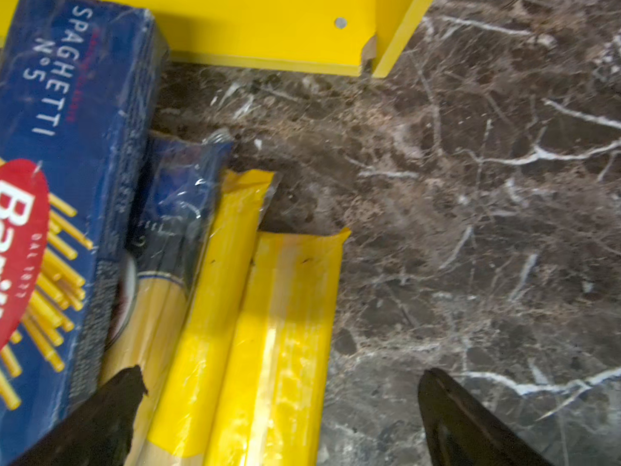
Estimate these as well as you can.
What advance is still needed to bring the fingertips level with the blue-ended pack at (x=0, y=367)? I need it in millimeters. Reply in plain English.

Roughly 17 millimetres.

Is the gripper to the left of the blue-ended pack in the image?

no

